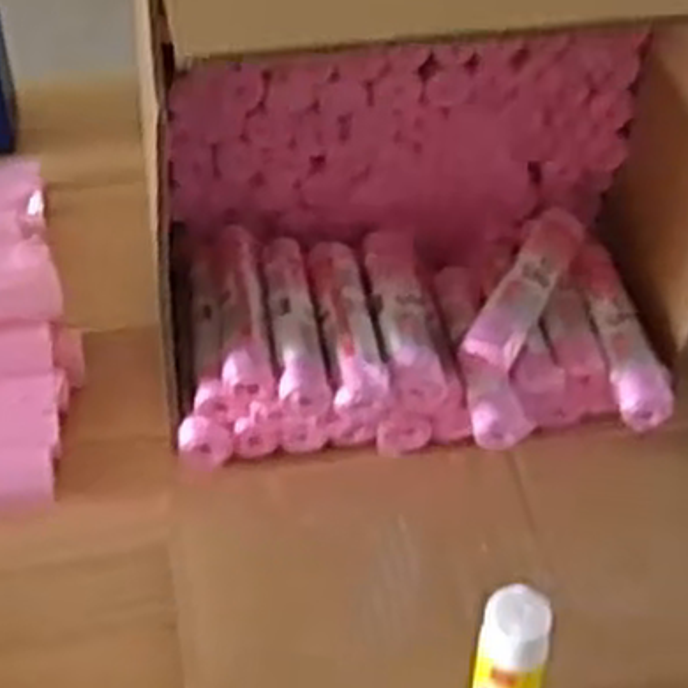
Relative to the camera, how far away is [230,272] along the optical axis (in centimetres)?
80.2

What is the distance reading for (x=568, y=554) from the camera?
0.755 meters

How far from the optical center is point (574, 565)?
0.752 metres

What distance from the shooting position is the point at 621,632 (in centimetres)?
72.9

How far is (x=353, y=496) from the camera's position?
2.548 ft

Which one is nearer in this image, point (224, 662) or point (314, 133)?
point (224, 662)

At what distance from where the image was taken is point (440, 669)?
706 millimetres

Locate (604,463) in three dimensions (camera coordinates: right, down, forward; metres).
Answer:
(0.147, 0.067, 0.801)

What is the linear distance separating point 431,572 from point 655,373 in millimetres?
171

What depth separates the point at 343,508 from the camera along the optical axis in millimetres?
770

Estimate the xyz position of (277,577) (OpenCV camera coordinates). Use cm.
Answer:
(-3.6, 12.5, 73.9)

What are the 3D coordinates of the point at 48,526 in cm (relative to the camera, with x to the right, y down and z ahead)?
(-16.5, 10.2, 75.3)

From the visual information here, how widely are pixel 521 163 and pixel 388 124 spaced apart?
0.093m

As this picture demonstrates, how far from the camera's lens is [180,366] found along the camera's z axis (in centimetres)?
79.6

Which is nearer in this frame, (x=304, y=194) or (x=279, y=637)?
(x=279, y=637)

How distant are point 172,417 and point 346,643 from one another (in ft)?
0.536

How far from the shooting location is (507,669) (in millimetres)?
620

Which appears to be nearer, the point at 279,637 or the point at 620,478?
the point at 279,637

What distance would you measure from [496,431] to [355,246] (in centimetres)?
14.6

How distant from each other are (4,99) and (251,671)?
0.473 m

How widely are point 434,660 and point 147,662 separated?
0.479ft
